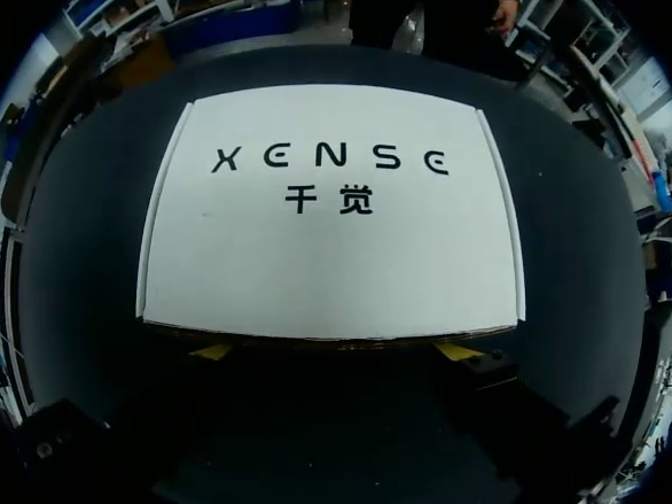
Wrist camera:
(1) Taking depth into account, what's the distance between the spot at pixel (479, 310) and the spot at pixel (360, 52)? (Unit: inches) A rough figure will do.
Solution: 10 in
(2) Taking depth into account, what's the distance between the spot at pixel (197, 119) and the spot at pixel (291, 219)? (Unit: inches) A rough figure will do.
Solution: 4 in
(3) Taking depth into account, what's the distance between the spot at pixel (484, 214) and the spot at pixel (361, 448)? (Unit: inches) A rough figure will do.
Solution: 6 in
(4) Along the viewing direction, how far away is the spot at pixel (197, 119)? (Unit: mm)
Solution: 110 mm
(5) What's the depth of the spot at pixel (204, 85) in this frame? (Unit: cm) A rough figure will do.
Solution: 18 cm
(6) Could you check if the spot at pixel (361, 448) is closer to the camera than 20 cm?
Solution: Yes
